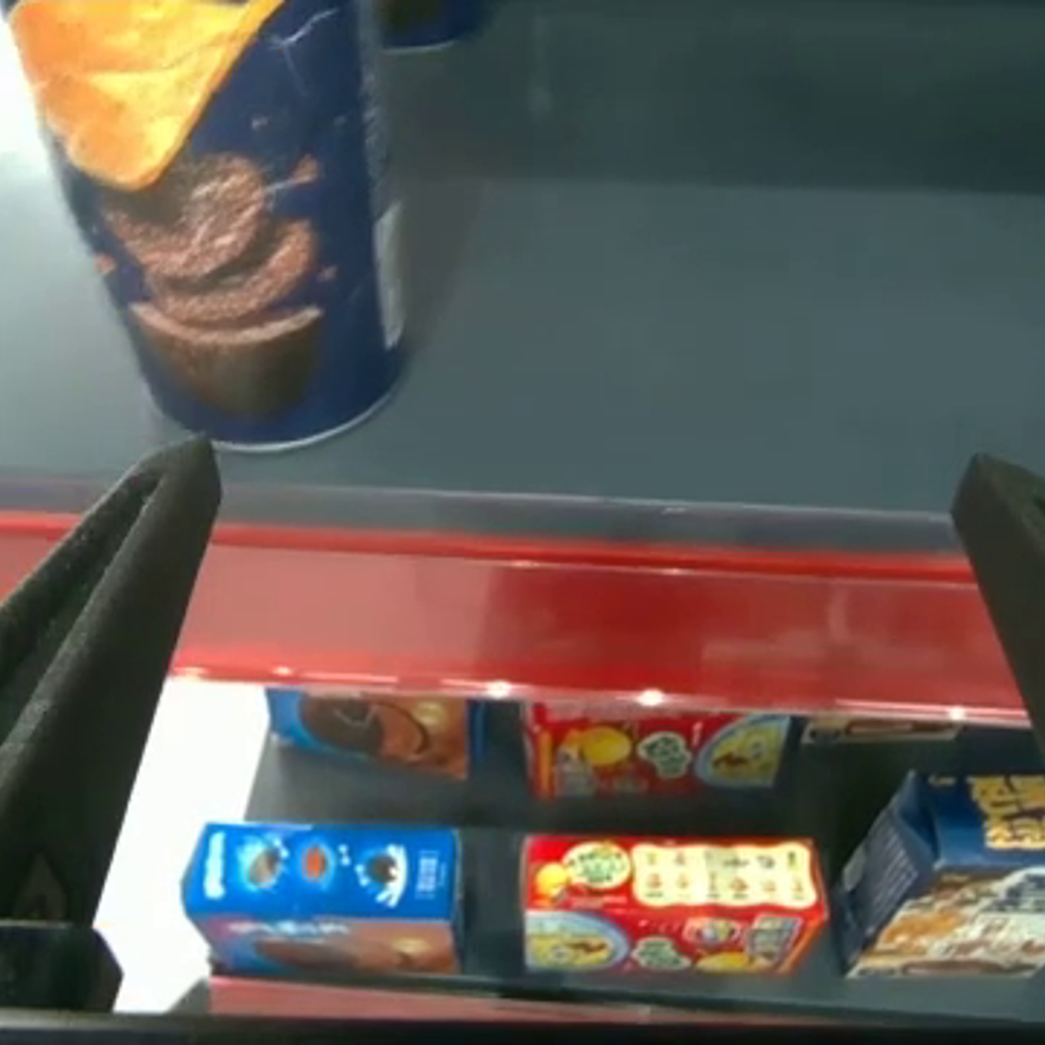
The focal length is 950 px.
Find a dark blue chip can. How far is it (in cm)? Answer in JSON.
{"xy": [248, 248], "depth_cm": 17.9}
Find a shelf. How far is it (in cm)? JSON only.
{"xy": [802, 320], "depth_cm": 24.4}
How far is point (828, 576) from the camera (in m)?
0.20
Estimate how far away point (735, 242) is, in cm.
26.6
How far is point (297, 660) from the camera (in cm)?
21.6
